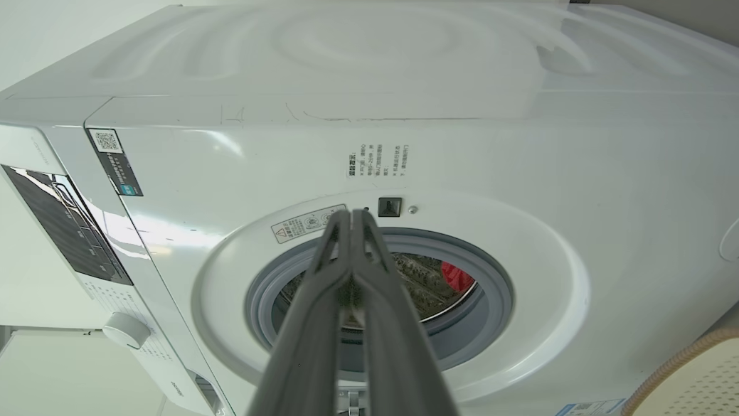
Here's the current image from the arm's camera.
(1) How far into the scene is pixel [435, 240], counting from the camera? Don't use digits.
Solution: Three hundred sixty-nine millimetres.
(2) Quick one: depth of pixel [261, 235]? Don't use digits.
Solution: Three hundred fifty-two millimetres.
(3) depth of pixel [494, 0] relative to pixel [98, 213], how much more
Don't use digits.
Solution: Four hundred twenty-eight millimetres.
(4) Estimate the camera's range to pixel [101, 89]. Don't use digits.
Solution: Two hundred ninety millimetres.
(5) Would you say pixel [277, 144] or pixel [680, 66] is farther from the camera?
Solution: Pixel [680, 66].
